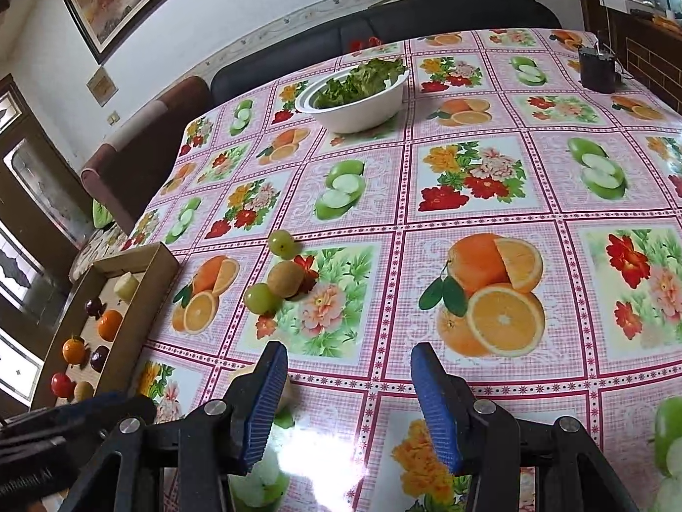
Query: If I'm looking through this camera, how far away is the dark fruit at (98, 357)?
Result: 22.7 centimeters
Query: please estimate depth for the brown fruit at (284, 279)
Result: 21.5 centimeters
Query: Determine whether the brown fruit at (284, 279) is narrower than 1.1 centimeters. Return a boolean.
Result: False
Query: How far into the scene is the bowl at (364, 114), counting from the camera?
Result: 30.7 centimeters
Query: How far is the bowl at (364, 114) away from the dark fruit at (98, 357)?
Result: 39.0 centimeters
